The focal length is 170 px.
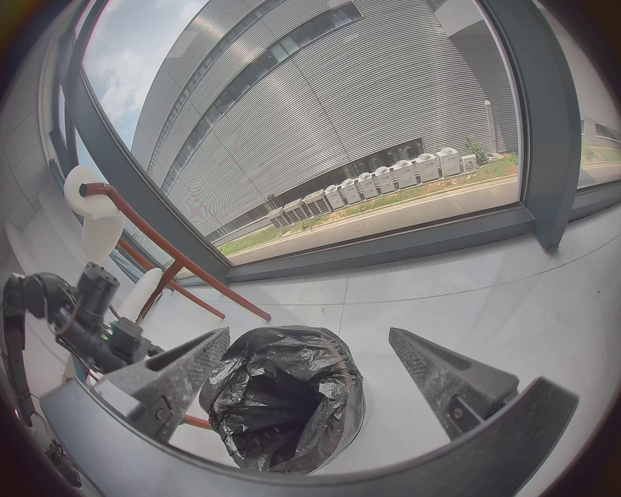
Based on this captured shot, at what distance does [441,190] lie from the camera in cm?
38.0

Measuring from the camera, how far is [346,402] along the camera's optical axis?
0.445ft

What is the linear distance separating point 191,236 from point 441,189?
113.5 centimetres

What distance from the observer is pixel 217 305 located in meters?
0.905

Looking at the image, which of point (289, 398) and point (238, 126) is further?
point (238, 126)

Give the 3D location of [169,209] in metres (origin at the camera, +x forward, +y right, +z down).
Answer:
(0.737, -0.762, -0.215)

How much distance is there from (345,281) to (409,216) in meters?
0.299

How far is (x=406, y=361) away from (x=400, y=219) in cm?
50.4

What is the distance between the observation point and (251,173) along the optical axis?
1.690ft

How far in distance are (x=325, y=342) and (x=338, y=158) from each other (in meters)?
0.424

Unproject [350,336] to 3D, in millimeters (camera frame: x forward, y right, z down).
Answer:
(419, 111, 239)

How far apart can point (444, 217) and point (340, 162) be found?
366mm

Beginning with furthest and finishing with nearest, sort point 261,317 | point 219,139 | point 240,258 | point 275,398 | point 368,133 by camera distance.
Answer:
point 240,258, point 261,317, point 219,139, point 368,133, point 275,398

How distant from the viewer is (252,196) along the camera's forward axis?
0.584 metres

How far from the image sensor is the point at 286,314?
0.596 metres

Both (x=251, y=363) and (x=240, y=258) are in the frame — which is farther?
(x=240, y=258)

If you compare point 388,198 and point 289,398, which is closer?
point 289,398

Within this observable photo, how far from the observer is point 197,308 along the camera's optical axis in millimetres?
1027

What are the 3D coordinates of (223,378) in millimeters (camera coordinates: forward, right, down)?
(209, -138, 206)

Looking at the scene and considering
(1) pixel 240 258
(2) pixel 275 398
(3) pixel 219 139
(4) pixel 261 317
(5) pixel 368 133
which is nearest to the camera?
(2) pixel 275 398

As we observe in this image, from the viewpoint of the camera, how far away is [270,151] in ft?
1.465

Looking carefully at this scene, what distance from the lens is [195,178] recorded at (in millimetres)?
584

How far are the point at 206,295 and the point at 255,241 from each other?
0.687m
